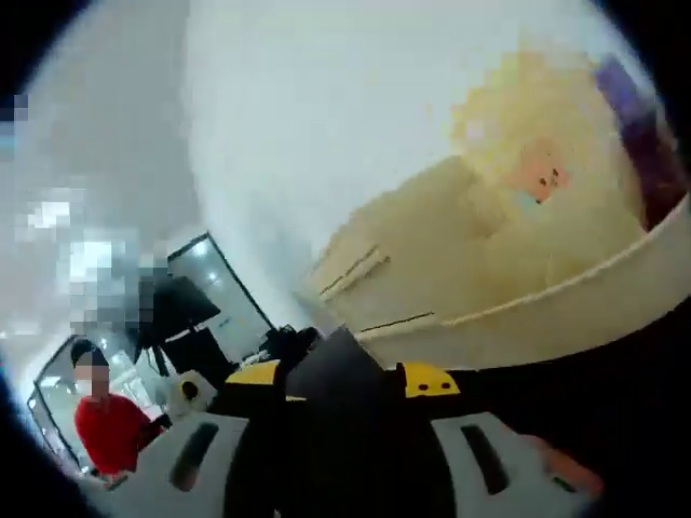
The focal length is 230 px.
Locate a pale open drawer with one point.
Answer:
(560, 291)

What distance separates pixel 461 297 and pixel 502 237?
5.8 cm

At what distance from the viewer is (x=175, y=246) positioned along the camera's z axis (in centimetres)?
210.5

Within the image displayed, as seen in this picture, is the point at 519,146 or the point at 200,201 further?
the point at 200,201

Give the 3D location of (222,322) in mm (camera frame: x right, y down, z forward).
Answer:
(-1329, 697, 2174)

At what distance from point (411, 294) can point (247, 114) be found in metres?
0.816

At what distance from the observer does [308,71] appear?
0.389m

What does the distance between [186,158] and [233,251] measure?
0.942m

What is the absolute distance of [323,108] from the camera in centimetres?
43.2

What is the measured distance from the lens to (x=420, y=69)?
0.839 ft

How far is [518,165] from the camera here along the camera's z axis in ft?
0.404

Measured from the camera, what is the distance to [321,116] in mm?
451

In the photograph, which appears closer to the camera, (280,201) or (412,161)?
(412,161)

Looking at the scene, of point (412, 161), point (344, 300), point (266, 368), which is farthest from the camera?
point (412, 161)

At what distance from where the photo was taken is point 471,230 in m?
0.183

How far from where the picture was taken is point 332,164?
1.704ft

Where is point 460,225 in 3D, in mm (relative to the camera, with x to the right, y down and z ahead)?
(101, -29, 179)

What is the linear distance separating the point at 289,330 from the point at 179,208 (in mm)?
1698
